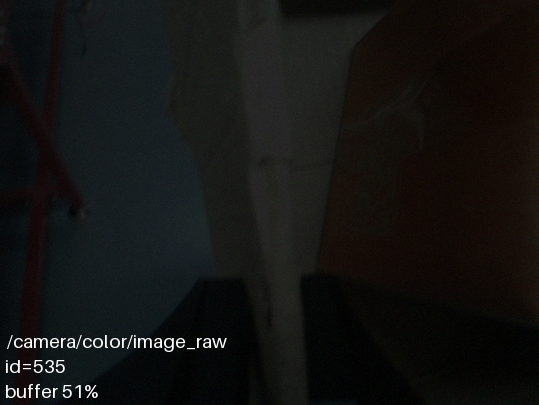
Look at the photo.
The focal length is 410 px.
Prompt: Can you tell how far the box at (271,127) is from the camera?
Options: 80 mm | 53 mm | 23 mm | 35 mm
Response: 80 mm

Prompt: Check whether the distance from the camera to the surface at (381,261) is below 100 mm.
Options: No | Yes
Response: No

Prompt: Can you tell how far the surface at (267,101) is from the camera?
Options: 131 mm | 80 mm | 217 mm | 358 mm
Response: 80 mm

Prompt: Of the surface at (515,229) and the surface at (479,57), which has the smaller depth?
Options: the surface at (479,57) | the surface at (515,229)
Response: the surface at (515,229)

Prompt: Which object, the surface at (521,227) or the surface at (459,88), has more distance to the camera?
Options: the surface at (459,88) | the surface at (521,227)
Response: the surface at (459,88)

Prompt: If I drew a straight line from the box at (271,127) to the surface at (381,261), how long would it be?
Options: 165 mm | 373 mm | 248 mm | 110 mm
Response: 165 mm

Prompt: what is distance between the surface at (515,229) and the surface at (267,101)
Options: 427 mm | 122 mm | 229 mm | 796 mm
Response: 122 mm

